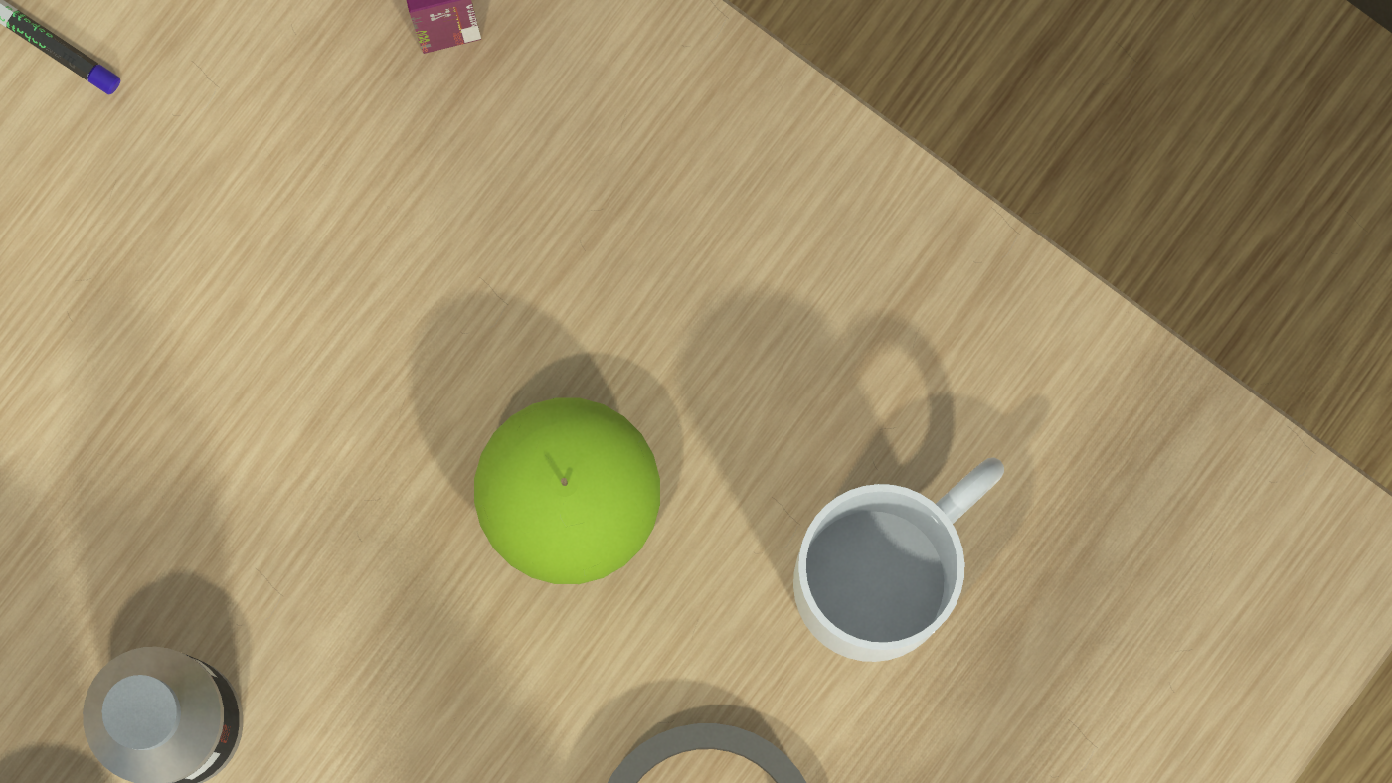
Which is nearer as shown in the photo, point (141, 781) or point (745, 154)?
point (141, 781)

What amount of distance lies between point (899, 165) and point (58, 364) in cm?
37.7

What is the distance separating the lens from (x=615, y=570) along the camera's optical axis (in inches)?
66.46

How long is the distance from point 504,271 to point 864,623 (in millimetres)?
219

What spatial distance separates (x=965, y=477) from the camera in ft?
5.39

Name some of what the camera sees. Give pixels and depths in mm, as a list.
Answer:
- bottle (162, 717): 1596 mm

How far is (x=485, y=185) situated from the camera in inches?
68.51

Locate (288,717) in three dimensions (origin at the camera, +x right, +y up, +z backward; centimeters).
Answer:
(-17.6, -14.1, -171.3)

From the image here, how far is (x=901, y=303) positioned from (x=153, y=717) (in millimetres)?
377

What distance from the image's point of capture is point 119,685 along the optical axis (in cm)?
159.8

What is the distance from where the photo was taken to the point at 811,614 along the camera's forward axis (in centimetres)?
163.6

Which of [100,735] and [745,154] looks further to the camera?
[745,154]

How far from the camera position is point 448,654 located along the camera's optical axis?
67.56 inches

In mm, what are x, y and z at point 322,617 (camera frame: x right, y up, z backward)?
(-161, -98, -1718)

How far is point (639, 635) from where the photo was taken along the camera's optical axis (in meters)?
1.72

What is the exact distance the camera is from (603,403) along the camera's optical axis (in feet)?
5.67

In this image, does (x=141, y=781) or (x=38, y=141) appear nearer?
(x=141, y=781)

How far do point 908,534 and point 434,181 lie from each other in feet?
0.85
